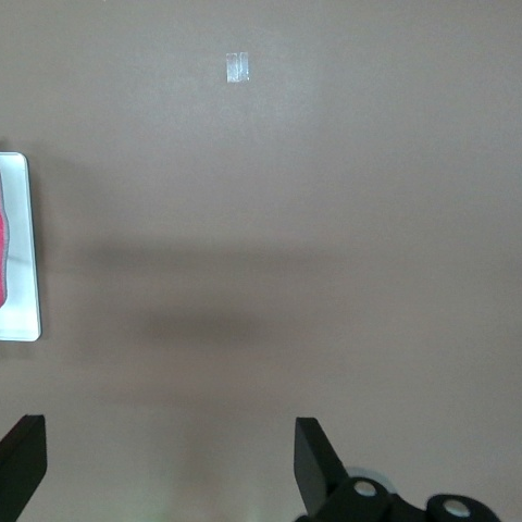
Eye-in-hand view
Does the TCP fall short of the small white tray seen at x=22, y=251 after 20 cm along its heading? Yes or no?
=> yes
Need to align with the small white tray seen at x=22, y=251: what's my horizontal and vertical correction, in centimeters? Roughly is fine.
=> 21 cm left, 5 cm up
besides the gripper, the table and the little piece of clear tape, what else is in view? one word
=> tray
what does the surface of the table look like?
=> it's a plain greyish-beige with a slight sheen and some blurry shadows on it.
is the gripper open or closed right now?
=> it's open
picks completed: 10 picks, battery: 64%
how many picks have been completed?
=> 10 picks have been completed.
